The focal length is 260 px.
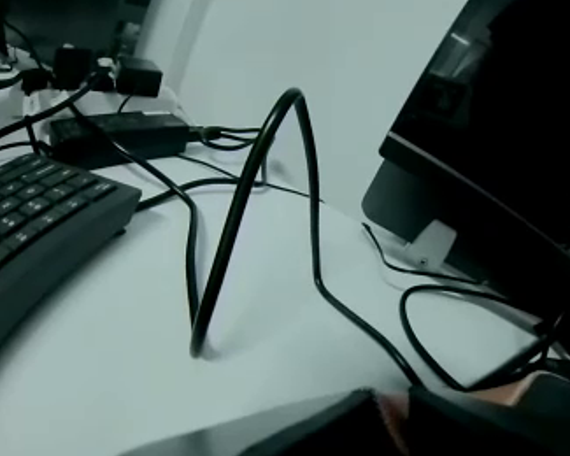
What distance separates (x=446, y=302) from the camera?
220 mm

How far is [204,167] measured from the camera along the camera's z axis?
0.298 meters

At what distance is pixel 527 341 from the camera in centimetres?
19.2

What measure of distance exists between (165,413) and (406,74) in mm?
388

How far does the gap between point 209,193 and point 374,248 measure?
0.172 meters

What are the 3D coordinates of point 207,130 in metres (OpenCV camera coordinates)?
(-0.094, -0.114, 0.327)

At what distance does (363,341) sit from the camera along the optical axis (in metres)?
0.163

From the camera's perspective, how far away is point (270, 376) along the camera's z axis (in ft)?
0.431

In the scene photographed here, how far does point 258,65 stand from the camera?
0.374 m

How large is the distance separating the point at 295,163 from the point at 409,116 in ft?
0.794

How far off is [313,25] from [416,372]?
41.8cm

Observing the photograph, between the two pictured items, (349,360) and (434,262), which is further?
(434,262)

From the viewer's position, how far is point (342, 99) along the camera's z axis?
341 mm

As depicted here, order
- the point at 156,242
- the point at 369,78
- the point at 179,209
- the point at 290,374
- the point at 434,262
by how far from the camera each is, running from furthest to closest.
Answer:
the point at 369,78, the point at 434,262, the point at 179,209, the point at 156,242, the point at 290,374

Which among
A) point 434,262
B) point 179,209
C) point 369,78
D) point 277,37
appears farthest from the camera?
point 277,37

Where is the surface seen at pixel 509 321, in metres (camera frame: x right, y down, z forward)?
(0.252, 0.107, 0.217)

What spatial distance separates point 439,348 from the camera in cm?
16.9

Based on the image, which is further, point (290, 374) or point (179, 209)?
point (179, 209)

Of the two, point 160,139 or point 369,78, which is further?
point 369,78

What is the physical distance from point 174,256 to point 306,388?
119 mm

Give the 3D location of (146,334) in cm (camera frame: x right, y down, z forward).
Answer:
(-7.4, 5.1, 13.4)

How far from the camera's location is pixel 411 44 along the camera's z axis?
0.280 meters

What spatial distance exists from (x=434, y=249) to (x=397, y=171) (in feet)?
0.320
